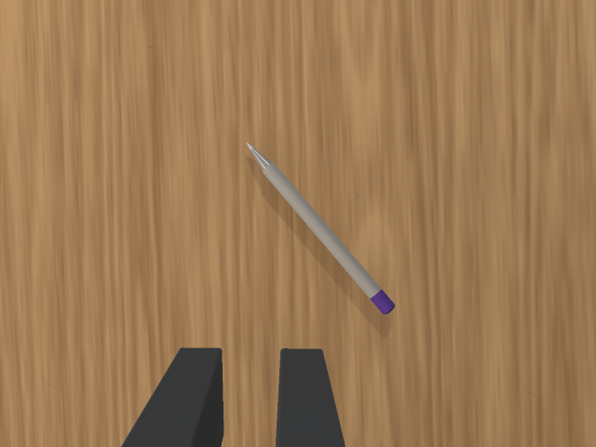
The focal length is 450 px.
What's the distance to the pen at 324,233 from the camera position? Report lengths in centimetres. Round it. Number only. 23
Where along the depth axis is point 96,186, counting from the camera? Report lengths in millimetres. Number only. 259
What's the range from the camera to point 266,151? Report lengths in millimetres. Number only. 244
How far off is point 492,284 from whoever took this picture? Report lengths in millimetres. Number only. 229
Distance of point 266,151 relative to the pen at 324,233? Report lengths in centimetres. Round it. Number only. 5
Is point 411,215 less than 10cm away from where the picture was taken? no
